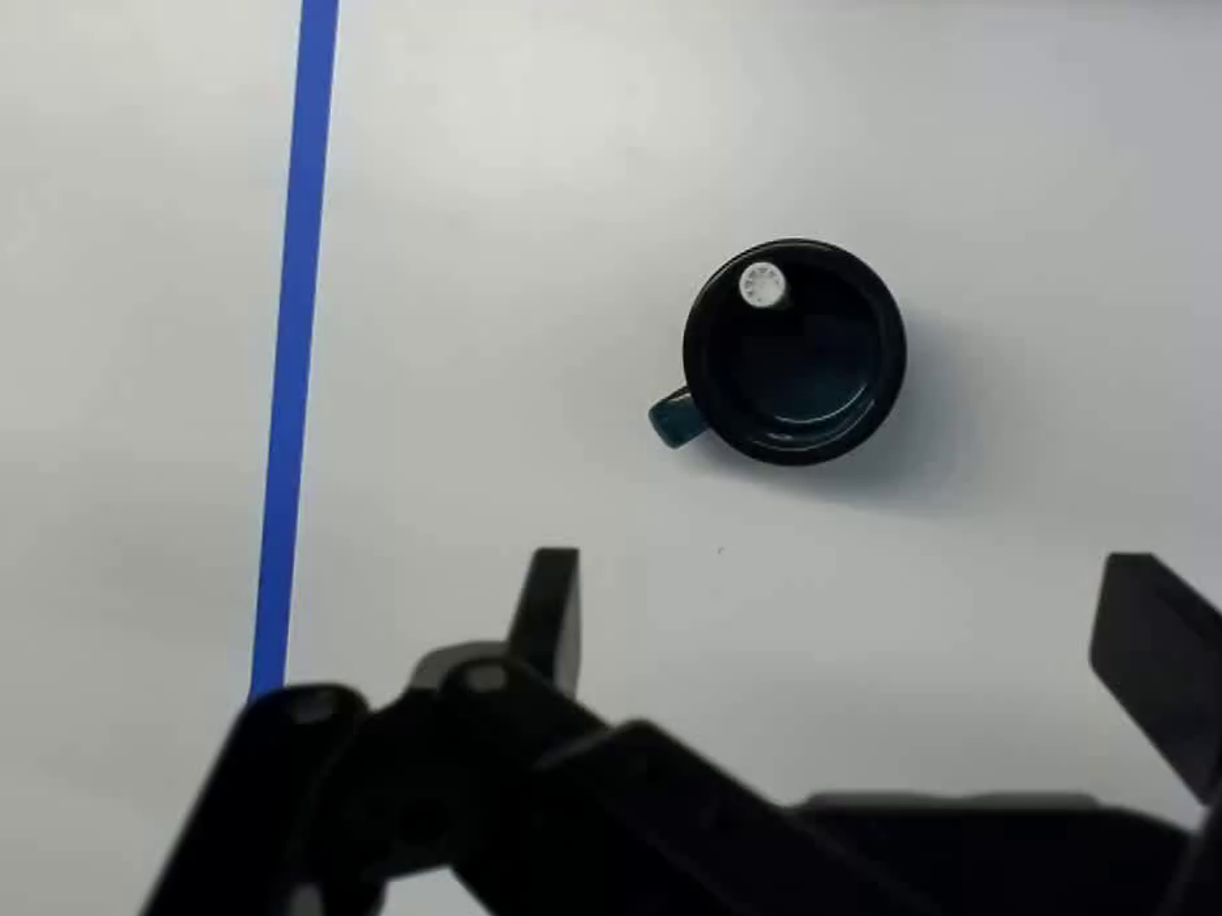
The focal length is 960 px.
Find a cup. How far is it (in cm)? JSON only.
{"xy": [767, 356], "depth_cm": 52.1}
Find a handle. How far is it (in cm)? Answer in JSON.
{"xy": [674, 415], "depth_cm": 47.1}
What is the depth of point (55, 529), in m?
0.64
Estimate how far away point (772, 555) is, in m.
0.55
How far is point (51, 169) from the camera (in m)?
0.61
